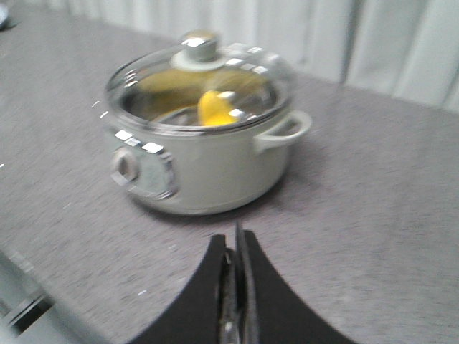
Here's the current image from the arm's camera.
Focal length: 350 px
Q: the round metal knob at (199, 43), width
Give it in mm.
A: 39 mm
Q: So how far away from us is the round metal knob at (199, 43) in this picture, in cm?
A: 41.2 cm
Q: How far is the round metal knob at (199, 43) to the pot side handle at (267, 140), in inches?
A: 5.5 in
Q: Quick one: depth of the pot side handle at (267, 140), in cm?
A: 38.5 cm
